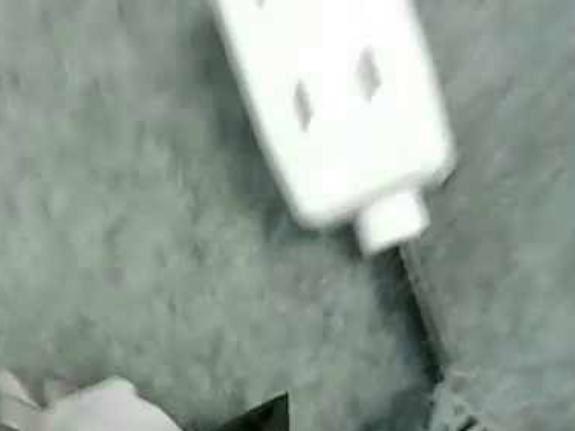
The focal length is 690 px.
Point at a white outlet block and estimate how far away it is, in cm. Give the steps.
Pixel: (326, 81)
Opposite edges: (249, 116), (430, 58)
Apparent size = √((430 − 249)² + (116 − 58)²) = 190 px
Physical size ≈ 3.2 cm
Distance = focal length × physical size / apparent size = 690 × 3.2 / 190 = 11.6 cm
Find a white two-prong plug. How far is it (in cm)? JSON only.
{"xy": [86, 427], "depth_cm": 12.9}
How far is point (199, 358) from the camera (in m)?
0.14
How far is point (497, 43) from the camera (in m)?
0.12
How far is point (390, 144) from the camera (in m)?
0.11
